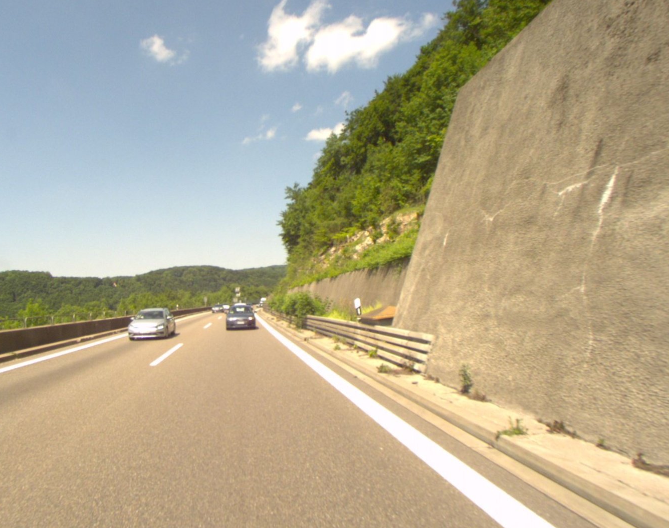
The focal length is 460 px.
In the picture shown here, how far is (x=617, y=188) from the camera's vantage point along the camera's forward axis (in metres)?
5.52

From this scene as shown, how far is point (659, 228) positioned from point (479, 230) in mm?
3358

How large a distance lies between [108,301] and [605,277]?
182 ft

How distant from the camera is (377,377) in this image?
890 cm

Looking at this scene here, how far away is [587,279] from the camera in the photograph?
5.40m

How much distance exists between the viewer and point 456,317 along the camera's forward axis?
7.85 meters

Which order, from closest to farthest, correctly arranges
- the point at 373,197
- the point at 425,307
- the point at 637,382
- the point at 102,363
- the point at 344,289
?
1. the point at 637,382
2. the point at 425,307
3. the point at 102,363
4. the point at 344,289
5. the point at 373,197

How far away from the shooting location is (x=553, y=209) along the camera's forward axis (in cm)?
639

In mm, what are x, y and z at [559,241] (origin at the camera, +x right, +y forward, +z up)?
(2455, 6093, 209)

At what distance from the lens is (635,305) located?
4.73 m

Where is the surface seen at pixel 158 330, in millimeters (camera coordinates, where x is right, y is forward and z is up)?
(-7966, 18976, -2948)

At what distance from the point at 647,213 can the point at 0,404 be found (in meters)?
9.44

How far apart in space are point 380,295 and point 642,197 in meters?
12.3

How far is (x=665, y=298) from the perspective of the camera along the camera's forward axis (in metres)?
4.48

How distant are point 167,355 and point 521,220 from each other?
1121 cm

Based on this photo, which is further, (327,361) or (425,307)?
(327,361)

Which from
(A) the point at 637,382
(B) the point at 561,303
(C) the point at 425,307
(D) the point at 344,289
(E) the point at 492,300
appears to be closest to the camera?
(A) the point at 637,382

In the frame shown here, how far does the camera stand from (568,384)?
5150mm

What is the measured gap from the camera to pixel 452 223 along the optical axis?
30.2ft

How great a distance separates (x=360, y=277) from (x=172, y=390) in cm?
1355

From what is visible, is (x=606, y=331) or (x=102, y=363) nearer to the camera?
(x=606, y=331)

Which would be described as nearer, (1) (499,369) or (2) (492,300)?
(1) (499,369)

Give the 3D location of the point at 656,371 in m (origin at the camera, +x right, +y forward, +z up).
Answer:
(2.49, 4.34, -0.91)
